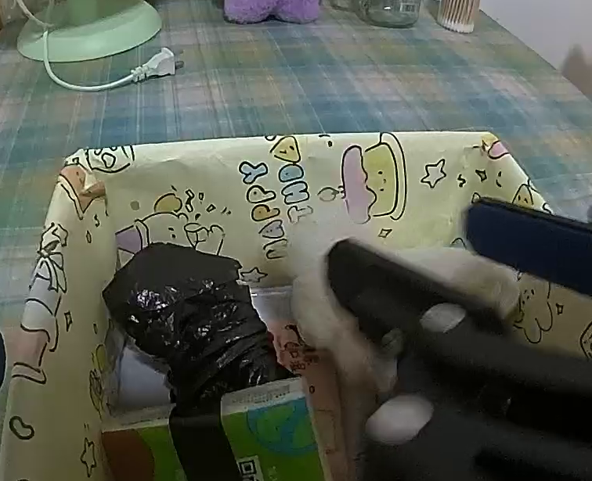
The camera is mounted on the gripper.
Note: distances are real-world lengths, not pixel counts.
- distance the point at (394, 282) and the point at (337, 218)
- about 0.120 m
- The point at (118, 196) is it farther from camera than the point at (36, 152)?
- nope
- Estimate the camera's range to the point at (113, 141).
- about 0.342 m
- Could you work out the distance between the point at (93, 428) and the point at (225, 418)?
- about 0.044 m
